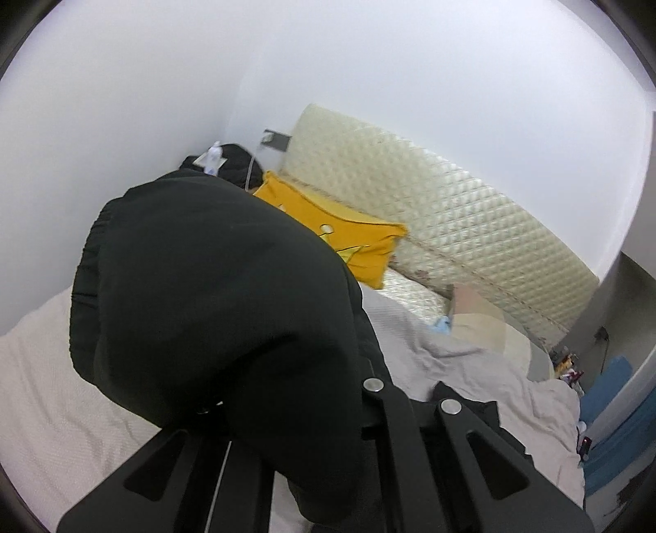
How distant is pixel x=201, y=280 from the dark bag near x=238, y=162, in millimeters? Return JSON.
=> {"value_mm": 1235}
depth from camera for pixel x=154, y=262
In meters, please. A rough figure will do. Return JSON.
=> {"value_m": 0.06}
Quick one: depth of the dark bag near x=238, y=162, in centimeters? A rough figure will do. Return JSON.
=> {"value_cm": 111}
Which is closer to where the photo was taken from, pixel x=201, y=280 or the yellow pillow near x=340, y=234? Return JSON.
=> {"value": "pixel x=201, y=280"}
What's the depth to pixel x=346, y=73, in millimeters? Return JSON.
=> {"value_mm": 876}
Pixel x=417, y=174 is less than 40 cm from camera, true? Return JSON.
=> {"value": false}
